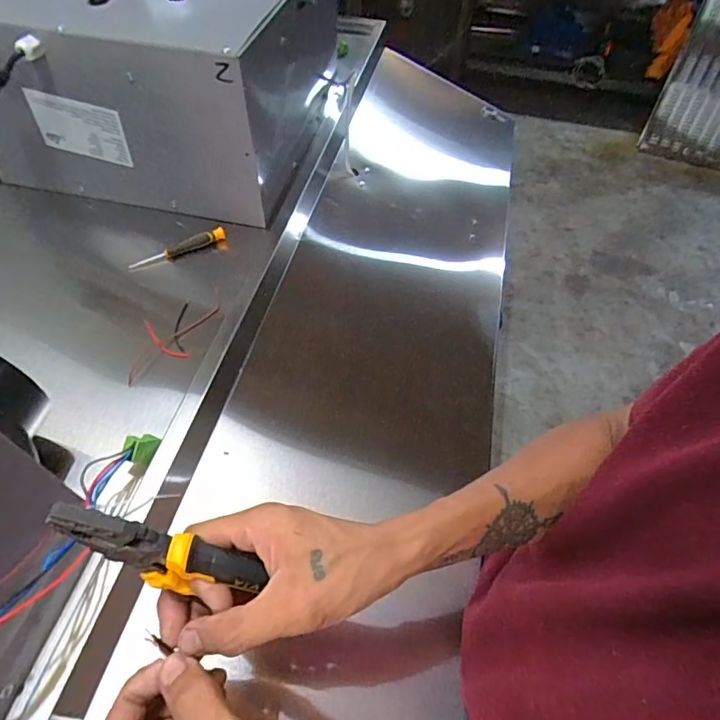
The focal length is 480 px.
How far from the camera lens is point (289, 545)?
0.276 meters

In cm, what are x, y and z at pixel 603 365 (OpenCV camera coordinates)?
(95.1, 2.2, 189.3)

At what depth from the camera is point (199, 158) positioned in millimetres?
622

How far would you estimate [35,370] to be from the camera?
3.187ft

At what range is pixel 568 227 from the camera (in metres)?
2.412

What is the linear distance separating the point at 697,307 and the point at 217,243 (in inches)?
84.97

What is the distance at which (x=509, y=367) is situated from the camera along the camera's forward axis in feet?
5.996

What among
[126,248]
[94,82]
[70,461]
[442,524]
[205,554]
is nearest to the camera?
[205,554]

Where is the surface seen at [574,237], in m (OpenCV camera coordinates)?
(1.043, -0.596, 2.362)

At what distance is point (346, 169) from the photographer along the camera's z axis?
0.838 metres

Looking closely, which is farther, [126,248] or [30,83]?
[126,248]

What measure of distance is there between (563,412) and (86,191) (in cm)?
158.9

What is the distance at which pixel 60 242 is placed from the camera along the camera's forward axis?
0.796m

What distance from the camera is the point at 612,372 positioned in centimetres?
186.7

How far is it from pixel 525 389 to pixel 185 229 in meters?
1.396

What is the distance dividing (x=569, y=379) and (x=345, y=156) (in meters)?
1.335

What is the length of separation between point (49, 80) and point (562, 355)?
1804 millimetres

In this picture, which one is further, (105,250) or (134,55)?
(105,250)

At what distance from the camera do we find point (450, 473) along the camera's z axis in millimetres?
601

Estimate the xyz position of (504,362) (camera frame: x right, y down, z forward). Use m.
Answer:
(0.546, 0.010, 1.831)

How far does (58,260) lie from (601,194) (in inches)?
102.08

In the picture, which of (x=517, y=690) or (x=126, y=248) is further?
(x=126, y=248)

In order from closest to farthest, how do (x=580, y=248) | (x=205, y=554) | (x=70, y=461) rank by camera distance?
(x=205, y=554) → (x=70, y=461) → (x=580, y=248)
